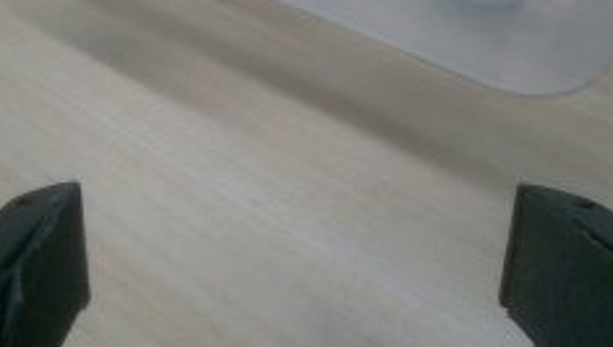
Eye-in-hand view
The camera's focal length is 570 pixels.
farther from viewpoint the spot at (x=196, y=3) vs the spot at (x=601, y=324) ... The spot at (x=196, y=3).
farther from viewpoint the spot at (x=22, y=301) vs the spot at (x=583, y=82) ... The spot at (x=583, y=82).
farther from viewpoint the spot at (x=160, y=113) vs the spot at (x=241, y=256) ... The spot at (x=160, y=113).
